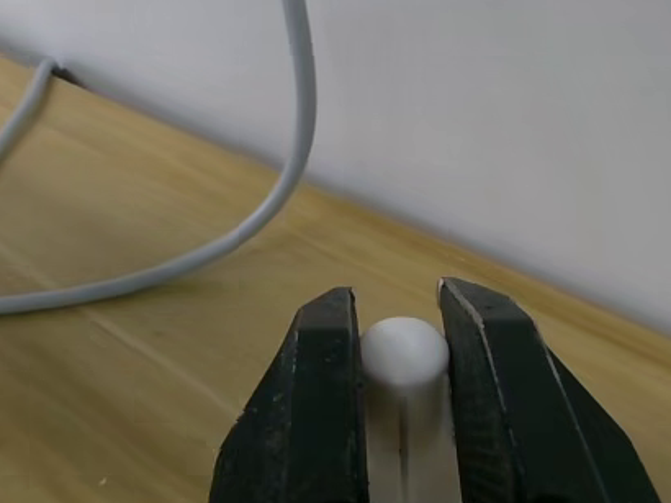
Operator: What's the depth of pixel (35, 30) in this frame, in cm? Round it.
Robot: 39 centimetres from the camera.
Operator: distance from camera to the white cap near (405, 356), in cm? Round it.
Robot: 9 centimetres from the camera.
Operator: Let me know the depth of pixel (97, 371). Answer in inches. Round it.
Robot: I'd estimate 9 inches.
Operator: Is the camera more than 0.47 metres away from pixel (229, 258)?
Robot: No.
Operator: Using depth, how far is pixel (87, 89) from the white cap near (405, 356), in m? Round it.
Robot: Around 0.35 metres, point to point.
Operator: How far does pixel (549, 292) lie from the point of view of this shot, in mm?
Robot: 228 millimetres, roughly.
